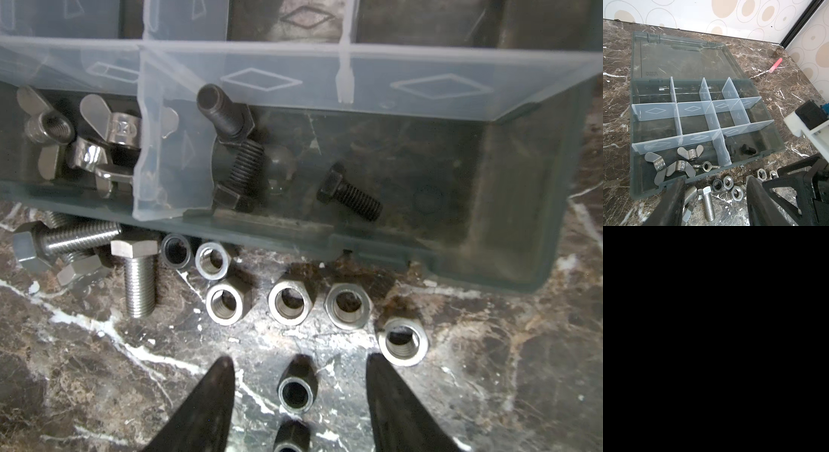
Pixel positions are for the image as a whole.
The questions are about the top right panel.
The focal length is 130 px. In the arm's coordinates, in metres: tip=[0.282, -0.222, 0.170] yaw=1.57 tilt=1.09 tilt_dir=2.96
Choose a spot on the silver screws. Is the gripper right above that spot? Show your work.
Silver screws: at (707, 203)
Going straight down, the gripper lands at: (684, 197)
Offset right in the image ≈ 0.039 m
Offset up in the image ≈ -0.010 m
Image right, in the arm's axes = (cos(yaw), sin(yaw)) = (cos(1.57), sin(1.57)) = (0.001, 1.000)
Image up, in the arm's axes = (-sin(yaw), cos(yaw)) = (-1.000, 0.001)
Move = offset right * image right + offset up * image up = 0.039 * (0.001, 1.000) + (-0.010) * (-1.000, 0.001) = (0.010, 0.039) m
New position = tip + move = (0.282, -0.222) + (0.010, 0.039) = (0.292, -0.183) m
Distance to move = sqrt(0.010^2 + 0.039^2) = 0.040 m
Lined up (within 0.02 m)? 0.040 >= 0.02, so no
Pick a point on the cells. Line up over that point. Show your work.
Cells: at (692, 125)
Going straight down, the gripper lands at: (684, 197)
Offset right in the image ≈ 0.002 m
Offset up in the image ≈ 0.129 m
Image right, in the arm's axes = (cos(yaw), sin(yaw)) = (cos(1.57), sin(1.57)) = (0.001, 1.000)
Image up, in the arm's axes = (-sin(yaw), cos(yaw)) = (-1.000, 0.001)
Move = offset right * image right + offset up * image up = 0.002 * (0.001, 1.000) + 0.129 * (-1.000, 0.001) = (-0.129, 0.002) m
New position = tip + move = (0.282, -0.222) + (-0.129, 0.002) = (0.153, -0.220) m
Distance to move = sqrt((-0.129)^2 + 0.002^2) = 0.129 m
Lined up before the move (within 0.02 m)? 0.129 >= 0.02, so no
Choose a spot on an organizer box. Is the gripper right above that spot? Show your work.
Organizer box: at (777, 141)
Going straight down, the gripper lands at: (684, 197)
Offset right in the image ≈ 0.198 m
Offset up in the image ≈ 0.102 m
Image right, in the arm's axes = (cos(yaw), sin(yaw)) = (cos(1.57), sin(1.57)) = (0.001, 1.000)
Image up, in the arm's axes = (-sin(yaw), cos(yaw)) = (-1.000, 0.001)
Move = offset right * image right + offset up * image up = 0.198 * (0.001, 1.000) + 0.102 * (-1.000, 0.001) = (-0.102, 0.198) m
New position = tip + move = (0.282, -0.222) + (-0.102, 0.198) = (0.180, -0.024) m
Distance to move = sqrt((-0.102)^2 + 0.198^2) = 0.223 m
Lined up (within 0.02 m)? 0.223 >= 0.02, so no
